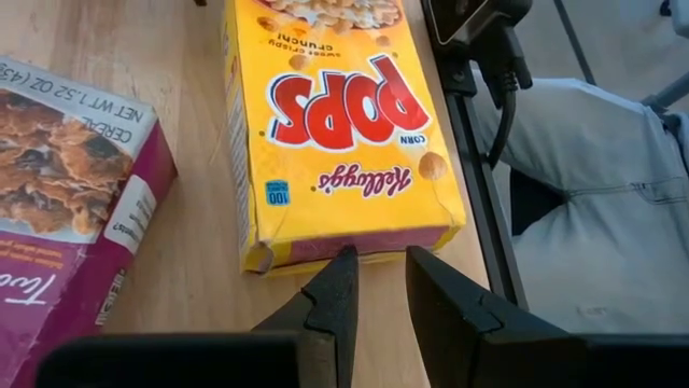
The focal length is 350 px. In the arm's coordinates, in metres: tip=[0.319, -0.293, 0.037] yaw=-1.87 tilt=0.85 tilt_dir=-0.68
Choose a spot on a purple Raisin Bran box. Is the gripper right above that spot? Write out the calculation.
Purple Raisin Bran box: at (87, 166)
Going straight down, the gripper lands at: (371, 262)
Gap right in the picture ≈ -0.081 m
Gap up in the picture ≈ 0.015 m
Picture right, in the arm's axes = (cos(yaw), sin(yaw)) = (cos(-1.87), sin(-1.87)) = (-0.295, -0.956)
Picture up, in the arm's axes = (-sin(yaw), cos(yaw)) = (0.956, -0.295)
Move = gap right * picture right + gap up * picture up = -0.081 * (-0.295, -0.956) + 0.015 * (0.956, -0.295) = (0.038, 0.073) m
Goal = tip + move = (0.319, -0.293) + (0.038, 0.073) = (0.357, -0.220) m
Distance to move = sqrt(0.038^2 + 0.073^2) = 0.082 m
Lined up (within 0.02 m)? 0.082 >= 0.02, so no
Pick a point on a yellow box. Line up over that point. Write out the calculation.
Yellow box: at (346, 181)
Going straight down, the gripper lands at: (371, 262)
Gap right in the picture ≈ -0.014 m
Gap up in the picture ≈ 0.021 m
Picture right, in the arm's axes = (cos(yaw), sin(yaw)) = (cos(-1.87), sin(-1.87)) = (-0.295, -0.956)
Picture up, in the arm's axes = (-sin(yaw), cos(yaw)) = (0.956, -0.295)
Move = gap right * picture right + gap up * picture up = -0.014 * (-0.295, -0.956) + 0.021 * (0.956, -0.295) = (0.024, 0.007) m
Goal = tip + move = (0.319, -0.293) + (0.024, 0.007) = (0.343, -0.286) m
Distance to move = sqrt(0.024^2 + 0.007^2) = 0.025 m
Lined up before the move (within 0.02 m)? 0.025 >= 0.02, so no
